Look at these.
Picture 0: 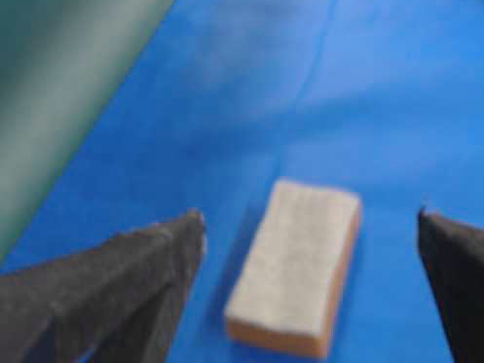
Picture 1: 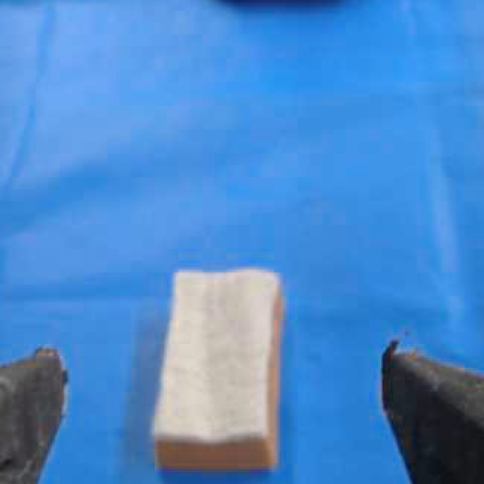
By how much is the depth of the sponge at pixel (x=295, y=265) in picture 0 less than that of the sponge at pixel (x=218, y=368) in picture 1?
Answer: 0.116 metres
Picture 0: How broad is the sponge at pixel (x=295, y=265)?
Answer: 0.059 metres
